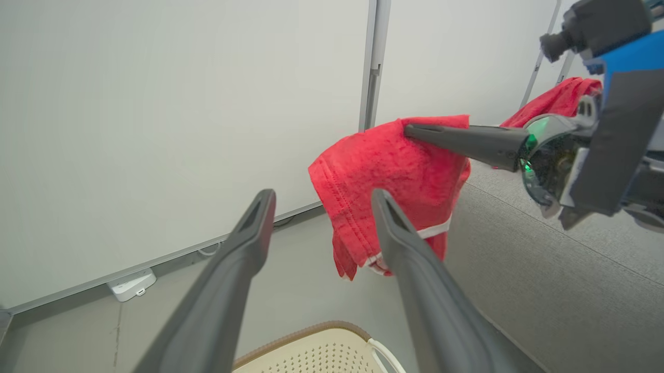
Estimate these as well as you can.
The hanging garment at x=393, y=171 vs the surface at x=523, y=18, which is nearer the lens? the hanging garment at x=393, y=171
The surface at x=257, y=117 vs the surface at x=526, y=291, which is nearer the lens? the surface at x=526, y=291
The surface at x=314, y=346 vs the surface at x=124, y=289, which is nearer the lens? the surface at x=314, y=346
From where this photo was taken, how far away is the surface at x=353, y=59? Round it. 70 centimetres
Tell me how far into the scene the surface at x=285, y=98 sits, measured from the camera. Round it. 64 centimetres
